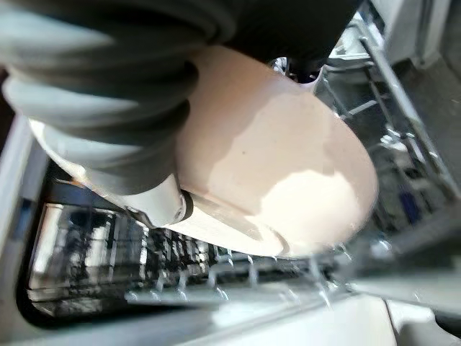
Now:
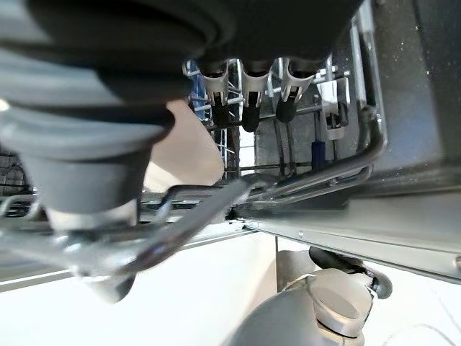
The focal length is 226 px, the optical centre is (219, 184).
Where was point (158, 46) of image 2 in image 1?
on the gripper
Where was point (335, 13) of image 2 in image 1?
on the gripper
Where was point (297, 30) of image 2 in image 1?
on the gripper
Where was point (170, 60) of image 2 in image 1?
on the gripper
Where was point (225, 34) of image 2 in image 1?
on the gripper
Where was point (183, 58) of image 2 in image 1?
on the gripper
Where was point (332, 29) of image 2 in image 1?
on the gripper
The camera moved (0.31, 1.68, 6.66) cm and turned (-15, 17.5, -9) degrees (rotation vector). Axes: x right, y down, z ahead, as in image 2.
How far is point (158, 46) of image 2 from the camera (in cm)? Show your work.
In image 1: it moves with the camera, so can't triangulate
Estimated depth ~ 5.1 cm
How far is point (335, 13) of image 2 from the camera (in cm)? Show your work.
In image 1: it moves with the camera, so can't triangulate
Estimated depth ~ 6.3 cm
